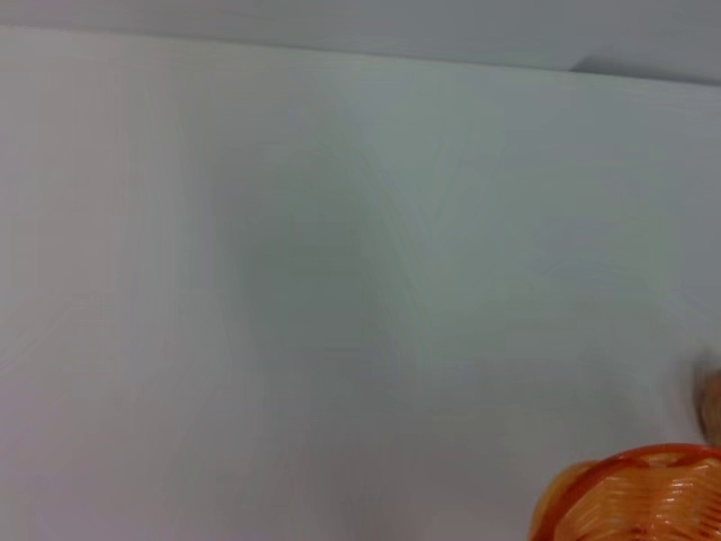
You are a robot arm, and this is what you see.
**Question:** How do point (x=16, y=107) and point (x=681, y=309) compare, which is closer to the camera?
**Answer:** point (x=16, y=107)

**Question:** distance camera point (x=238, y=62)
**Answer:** 34.4 cm

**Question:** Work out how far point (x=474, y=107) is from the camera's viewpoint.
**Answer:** 42.6 cm

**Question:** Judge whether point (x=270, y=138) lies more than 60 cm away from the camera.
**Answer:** no

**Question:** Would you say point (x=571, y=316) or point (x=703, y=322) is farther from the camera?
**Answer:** point (x=703, y=322)

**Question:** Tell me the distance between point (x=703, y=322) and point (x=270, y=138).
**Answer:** 31.2 cm

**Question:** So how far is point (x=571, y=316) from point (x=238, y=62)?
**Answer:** 22.8 cm

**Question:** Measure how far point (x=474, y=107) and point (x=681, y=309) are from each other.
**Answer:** 18.8 cm

